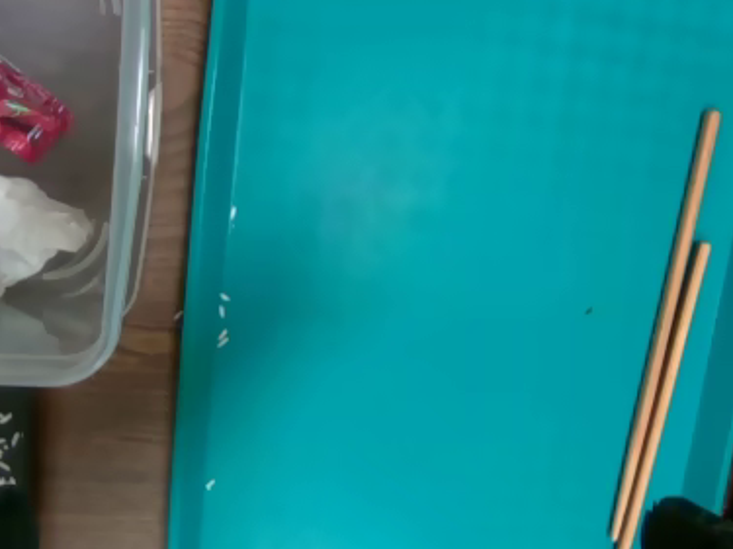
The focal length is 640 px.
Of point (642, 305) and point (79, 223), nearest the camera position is point (79, 223).
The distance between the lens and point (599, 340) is 34.7 centimetres.
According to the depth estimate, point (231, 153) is 29.7 centimetres from the camera.
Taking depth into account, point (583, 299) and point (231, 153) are 19.7 centimetres apart.
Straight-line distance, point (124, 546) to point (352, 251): 18.8 centimetres.
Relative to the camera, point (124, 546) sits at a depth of 31.0 centimetres.
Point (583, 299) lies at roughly 34.2 centimetres from the camera.
